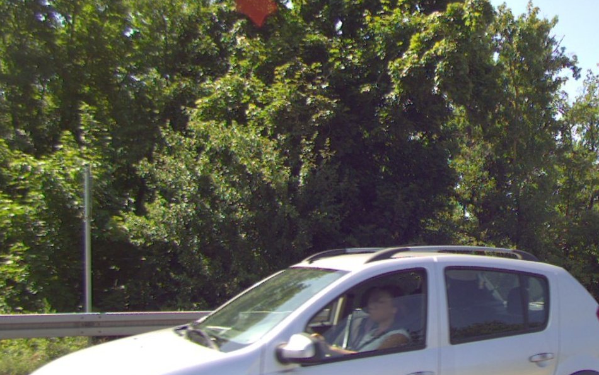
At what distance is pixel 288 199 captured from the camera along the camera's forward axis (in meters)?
14.1

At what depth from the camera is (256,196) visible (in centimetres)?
1364

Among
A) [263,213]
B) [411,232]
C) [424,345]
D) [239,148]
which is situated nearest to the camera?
[424,345]

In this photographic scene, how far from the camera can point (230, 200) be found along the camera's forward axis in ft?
44.8

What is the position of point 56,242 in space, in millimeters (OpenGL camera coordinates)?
(-4910, -1157, -13984)

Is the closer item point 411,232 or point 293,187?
point 293,187

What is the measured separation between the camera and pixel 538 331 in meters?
4.07

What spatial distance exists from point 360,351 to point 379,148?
42.4ft

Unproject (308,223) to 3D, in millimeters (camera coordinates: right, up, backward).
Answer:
(231, -760, -13852)

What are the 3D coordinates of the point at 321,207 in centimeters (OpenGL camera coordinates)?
(49, -42, -1358)

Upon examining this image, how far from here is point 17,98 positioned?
20.4 m

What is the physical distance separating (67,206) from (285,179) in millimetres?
4467

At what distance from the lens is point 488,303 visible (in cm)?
369

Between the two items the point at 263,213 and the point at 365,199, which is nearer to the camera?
the point at 263,213

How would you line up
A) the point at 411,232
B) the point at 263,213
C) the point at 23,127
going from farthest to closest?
the point at 23,127 → the point at 411,232 → the point at 263,213

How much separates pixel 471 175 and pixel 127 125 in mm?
13246

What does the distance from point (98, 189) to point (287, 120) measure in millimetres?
4464

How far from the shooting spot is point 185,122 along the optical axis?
15.7 meters

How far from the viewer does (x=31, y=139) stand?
20.5 meters

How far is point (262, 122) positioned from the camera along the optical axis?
14.7m

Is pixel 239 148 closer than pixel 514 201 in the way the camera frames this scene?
Yes

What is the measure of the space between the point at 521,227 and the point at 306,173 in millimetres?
6846

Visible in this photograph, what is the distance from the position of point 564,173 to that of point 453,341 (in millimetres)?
29452
